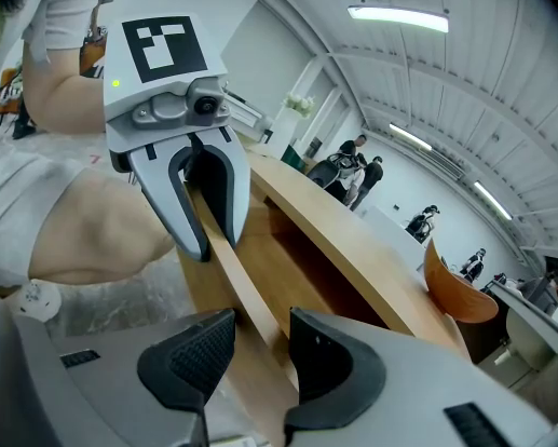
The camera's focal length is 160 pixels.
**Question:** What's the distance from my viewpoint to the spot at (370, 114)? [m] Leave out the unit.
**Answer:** 3.826

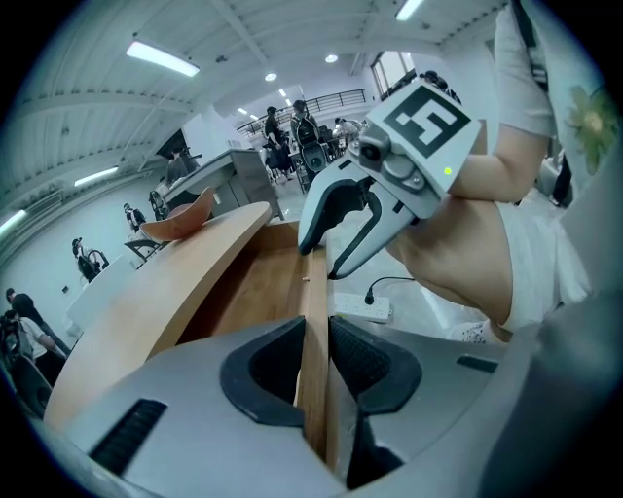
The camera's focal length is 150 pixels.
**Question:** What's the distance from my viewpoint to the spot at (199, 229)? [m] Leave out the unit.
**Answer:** 0.380

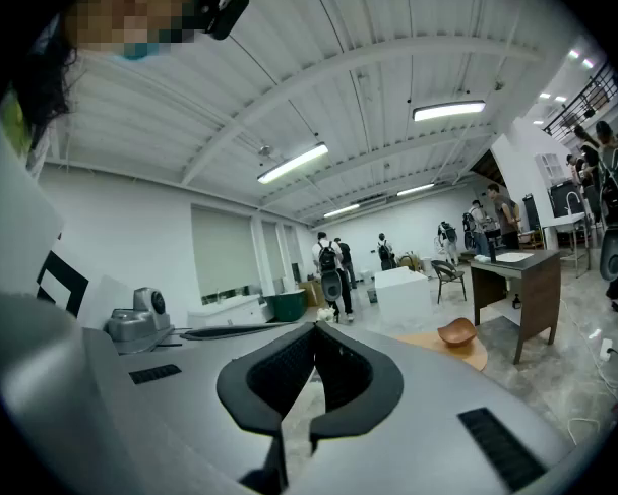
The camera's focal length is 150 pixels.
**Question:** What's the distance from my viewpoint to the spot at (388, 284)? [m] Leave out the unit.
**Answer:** 1.975

